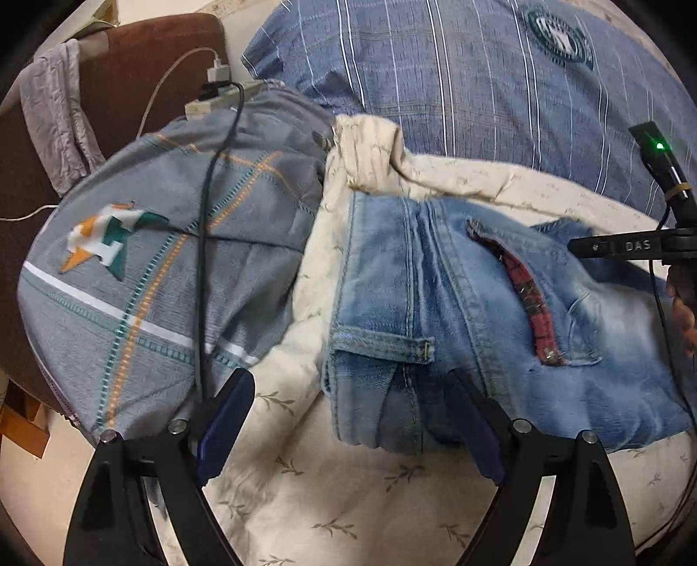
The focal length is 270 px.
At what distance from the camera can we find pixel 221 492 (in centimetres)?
10.5

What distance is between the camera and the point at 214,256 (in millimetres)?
177

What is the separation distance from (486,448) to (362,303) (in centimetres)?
9.3

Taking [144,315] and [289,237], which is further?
[289,237]

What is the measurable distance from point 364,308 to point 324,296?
0.223ft

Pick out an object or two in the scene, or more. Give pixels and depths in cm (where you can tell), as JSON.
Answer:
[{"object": "cream leaf-print sheet", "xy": [304, 479], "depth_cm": 12.9}, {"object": "power strip", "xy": [217, 102], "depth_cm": 29.1}, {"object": "blue striped duvet", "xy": [458, 78]}, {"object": "grey pillow", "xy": [152, 270], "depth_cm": 14.6}, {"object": "brown headboard", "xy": [130, 78]}, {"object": "black cable", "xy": [202, 261]}]

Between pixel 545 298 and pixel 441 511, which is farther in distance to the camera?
pixel 545 298

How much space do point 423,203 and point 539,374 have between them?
14.5 cm

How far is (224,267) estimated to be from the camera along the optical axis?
17.7 centimetres

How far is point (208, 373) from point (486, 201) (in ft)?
1.117

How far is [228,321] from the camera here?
0.158 metres

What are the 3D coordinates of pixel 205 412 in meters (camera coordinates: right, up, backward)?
(-0.048, -0.038, -0.075)

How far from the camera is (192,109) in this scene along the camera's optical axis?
289 mm

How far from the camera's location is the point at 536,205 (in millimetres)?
270

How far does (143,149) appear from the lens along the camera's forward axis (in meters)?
0.196

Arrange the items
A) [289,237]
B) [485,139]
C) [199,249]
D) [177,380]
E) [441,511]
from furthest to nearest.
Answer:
1. [485,139]
2. [289,237]
3. [199,249]
4. [177,380]
5. [441,511]

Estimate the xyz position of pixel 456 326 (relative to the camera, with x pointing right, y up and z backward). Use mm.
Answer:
(58, -15, -135)

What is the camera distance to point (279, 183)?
22.5 cm
